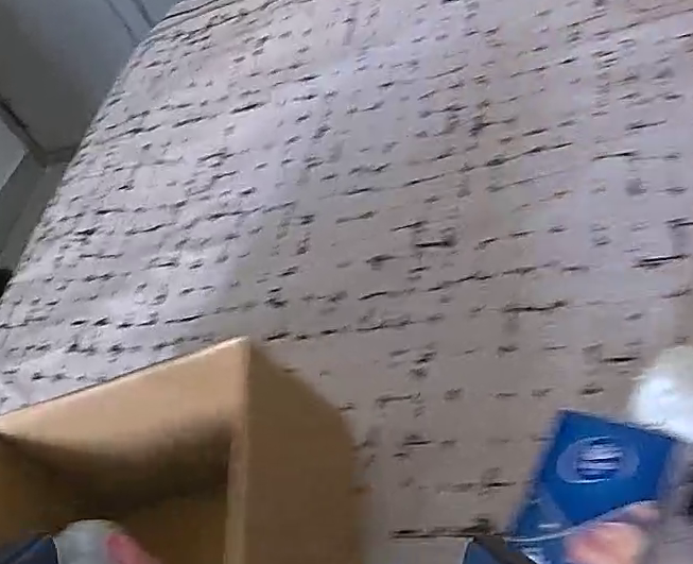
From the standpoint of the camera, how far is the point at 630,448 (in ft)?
0.902

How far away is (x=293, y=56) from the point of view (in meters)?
0.613

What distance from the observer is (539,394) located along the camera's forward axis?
13.04 inches

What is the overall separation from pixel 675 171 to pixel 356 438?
0.205 m

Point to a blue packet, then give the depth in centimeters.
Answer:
(595,492), 27.0 centimeters

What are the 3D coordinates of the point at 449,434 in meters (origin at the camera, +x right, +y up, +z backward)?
(0.045, -0.066, -0.340)

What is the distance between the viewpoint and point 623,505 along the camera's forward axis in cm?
26.3

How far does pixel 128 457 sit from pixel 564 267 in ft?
0.730

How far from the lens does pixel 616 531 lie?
0.258m

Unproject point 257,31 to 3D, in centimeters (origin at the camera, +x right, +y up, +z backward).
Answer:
(-7.3, 21.6, -65.7)

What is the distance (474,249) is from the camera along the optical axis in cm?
40.0

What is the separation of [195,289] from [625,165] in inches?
10.57

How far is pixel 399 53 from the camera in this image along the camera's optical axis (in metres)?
0.561

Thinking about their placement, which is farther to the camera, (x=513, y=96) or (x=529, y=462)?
(x=513, y=96)

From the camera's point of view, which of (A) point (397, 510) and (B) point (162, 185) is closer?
(A) point (397, 510)

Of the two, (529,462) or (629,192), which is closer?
(529,462)

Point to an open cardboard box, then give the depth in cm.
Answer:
(298,471), 28.7 cm

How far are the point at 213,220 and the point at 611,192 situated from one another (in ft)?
0.878

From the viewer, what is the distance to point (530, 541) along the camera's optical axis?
0.886 ft
